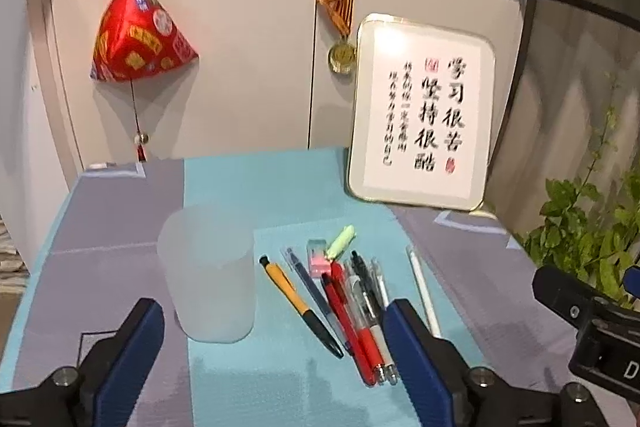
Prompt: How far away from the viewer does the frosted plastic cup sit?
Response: Approx. 28.1 cm.

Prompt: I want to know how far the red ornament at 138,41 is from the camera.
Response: Approx. 48.0 cm.

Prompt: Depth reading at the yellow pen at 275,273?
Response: Approx. 34.4 cm.

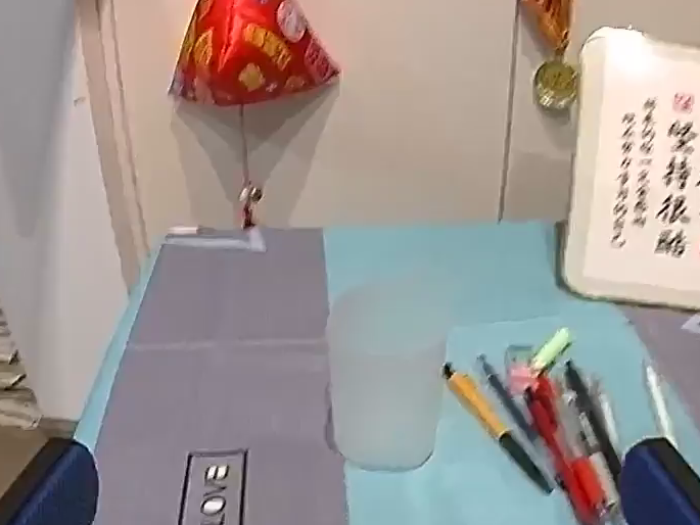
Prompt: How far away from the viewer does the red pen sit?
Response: Approx. 35.8 cm.

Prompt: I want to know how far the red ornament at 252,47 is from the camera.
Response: Approx. 62.0 cm.

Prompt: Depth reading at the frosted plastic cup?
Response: Approx. 38.6 cm.

